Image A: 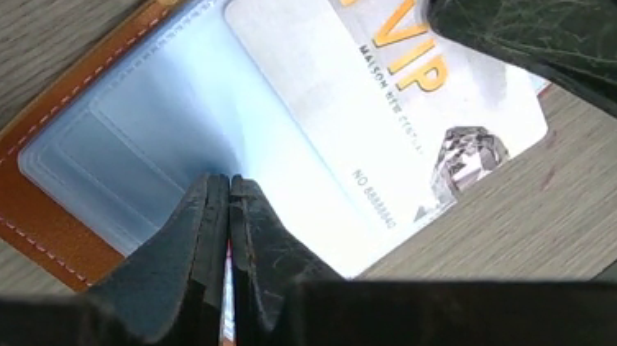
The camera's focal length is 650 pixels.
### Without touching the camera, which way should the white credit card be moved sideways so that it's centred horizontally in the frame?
left

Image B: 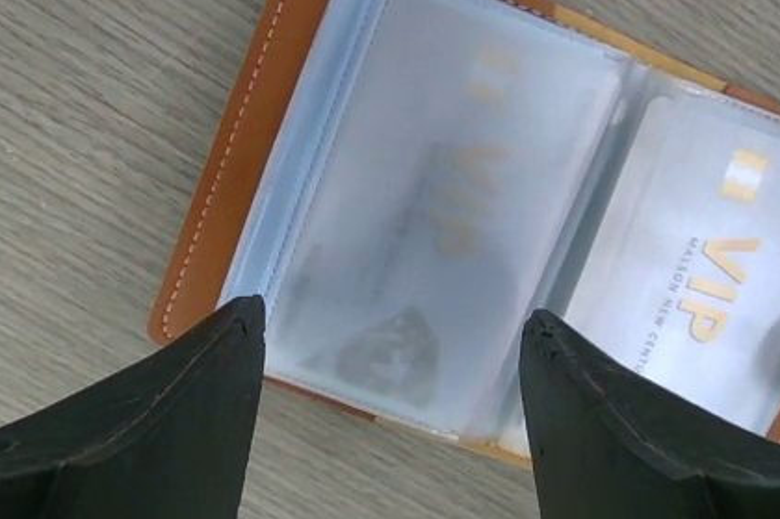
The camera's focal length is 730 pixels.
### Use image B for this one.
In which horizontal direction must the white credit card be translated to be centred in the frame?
left

